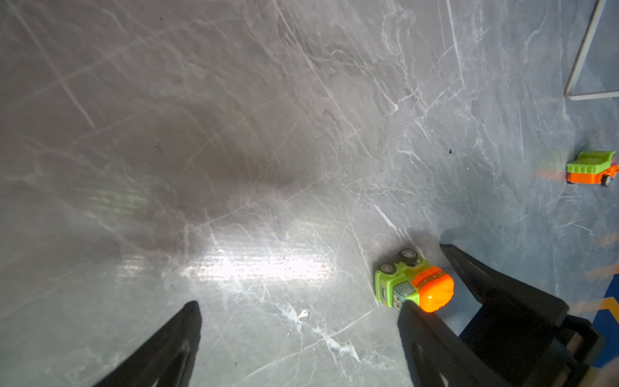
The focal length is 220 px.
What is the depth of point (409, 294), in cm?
15.7
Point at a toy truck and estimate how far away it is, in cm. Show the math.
Location: (411, 280)
Endpoints: (396, 309), (429, 263)
Size in pixels = √((429 - 396)² + (309 - 263)²) = 57 px
Real size ≈ 4.3 cm
Depth = focal length · real size / size in pixels = 220 · 4.3 / 57 = 16.6 cm
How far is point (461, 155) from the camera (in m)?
0.188
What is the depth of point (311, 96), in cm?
12.7
